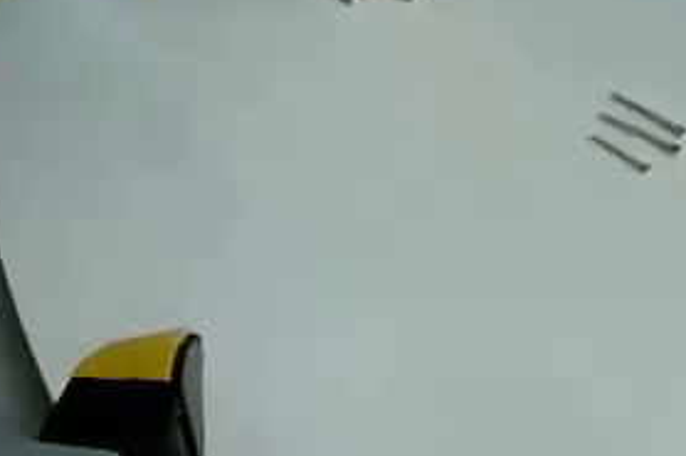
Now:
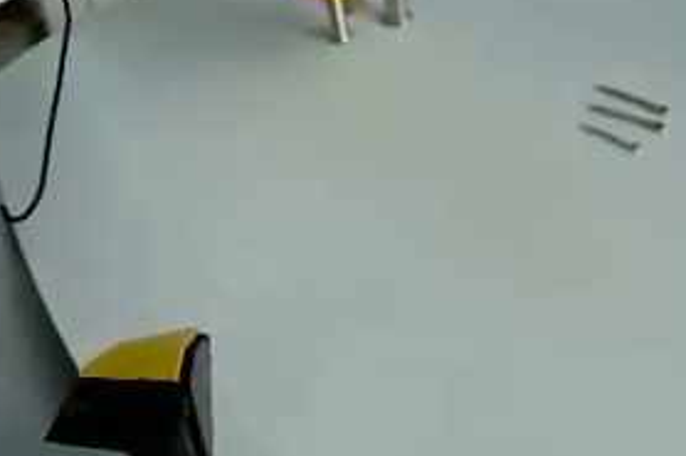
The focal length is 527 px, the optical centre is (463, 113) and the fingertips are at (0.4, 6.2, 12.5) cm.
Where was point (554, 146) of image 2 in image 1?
[564, 153]
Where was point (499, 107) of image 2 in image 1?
[509, 103]
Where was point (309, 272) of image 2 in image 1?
[291, 260]
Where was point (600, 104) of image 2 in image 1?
[614, 115]
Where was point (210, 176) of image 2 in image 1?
[197, 139]
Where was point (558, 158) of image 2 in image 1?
[568, 167]
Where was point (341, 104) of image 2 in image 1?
[346, 77]
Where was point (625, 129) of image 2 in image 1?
[638, 147]
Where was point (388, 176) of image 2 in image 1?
[384, 164]
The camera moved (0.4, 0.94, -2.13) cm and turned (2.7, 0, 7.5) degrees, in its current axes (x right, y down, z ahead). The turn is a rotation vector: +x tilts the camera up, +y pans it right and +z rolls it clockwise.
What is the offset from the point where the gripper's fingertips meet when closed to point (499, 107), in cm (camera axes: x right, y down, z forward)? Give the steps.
Match in image 1: (509, 103)
Lens distortion: small
With the camera's turn undone = (509, 103) rotated by (-2.7, 0, -7.5) degrees = (509, 122)
Disparity in y = 122 − 107 = 15 px
Pixels from centre = 122 − 113 = 9 px
Depth = (focal length × move down − pixels from centre × move ahead) ÷ disparity = (527 × 0.94 − 9 × (-2.13)) ÷ 15 = (495.38 − (-19.17)) ÷ 15 = 514.55 ÷ 15 = 34.3 cm
Right of the camera = (x − centre x) × depth ÷ focal length = (499 − 463) × 34.3 ÷ 527 = 2.3 cm
Down from the camera = (y − centre y) × depth ÷ focal length = (107 − 113) × 34.3 ÷ 527 = -0.4 cm
Offset = (right, down, depth) − fingertips = (2.3, -0.4, 34.3) − (0.4, 6.2, 12.5) = (1.9, -6.6, 21.8) cm
Between the fingers? no
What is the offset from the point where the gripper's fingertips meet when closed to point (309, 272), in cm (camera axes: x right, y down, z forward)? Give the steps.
Match in image 1: (291, 260)
Lens distortion: significant, but it mostly cancels in the depth
With the camera's turn undone = (291, 260) rotated by (-2.7, 0, -7.5) degrees = (311, 309)
Disparity in y = 309 − 272 = 37 px
Pixels from centre = 309 − 113 = 196 px
Depth = (focal length × move down − pixels from centre × move ahead) ÷ disparity = (527 × 0.94 − 196 × (-2.13)) ÷ 37 = (495.38 − (-417.48)) ÷ 37 = 912.86 ÷ 37 = 24.7 cm
Right of the camera ≈ -7.7 cm
Down from the camera ≈ 7.9 cm
Offset = (right, down, depth) − fingertips = (-7.7, 7.9, 24.7) − (0.4, 6.2, 12.5) = (-8.1, 1.7, 12.2) cm
Between the fingers? no
